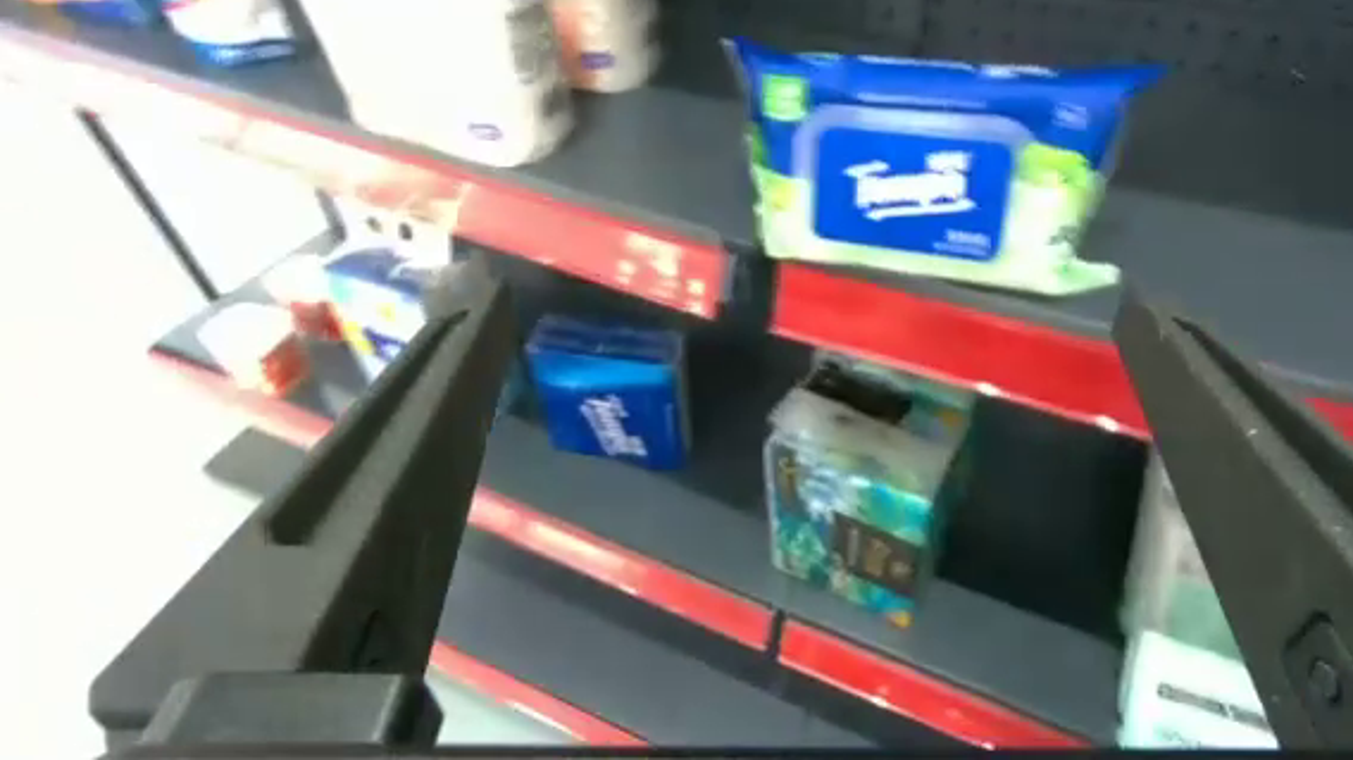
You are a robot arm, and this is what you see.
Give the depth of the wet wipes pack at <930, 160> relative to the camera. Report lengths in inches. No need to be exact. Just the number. 15
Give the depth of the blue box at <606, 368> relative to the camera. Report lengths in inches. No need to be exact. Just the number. 29
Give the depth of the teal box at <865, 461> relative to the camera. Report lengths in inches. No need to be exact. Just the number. 23
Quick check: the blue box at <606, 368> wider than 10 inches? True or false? False.
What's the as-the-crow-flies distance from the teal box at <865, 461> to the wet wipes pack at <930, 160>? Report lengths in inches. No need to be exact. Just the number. 10
